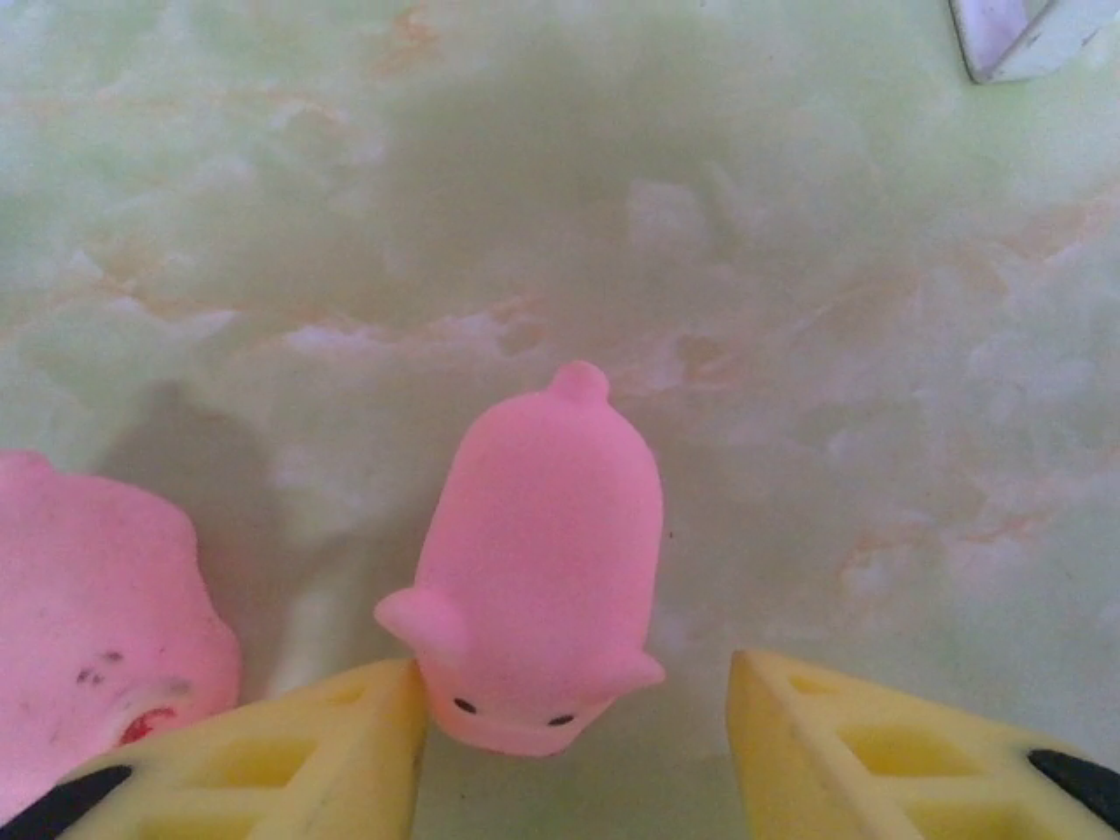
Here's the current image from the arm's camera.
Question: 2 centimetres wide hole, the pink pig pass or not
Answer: nope

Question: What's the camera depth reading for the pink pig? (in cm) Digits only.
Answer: 7.8

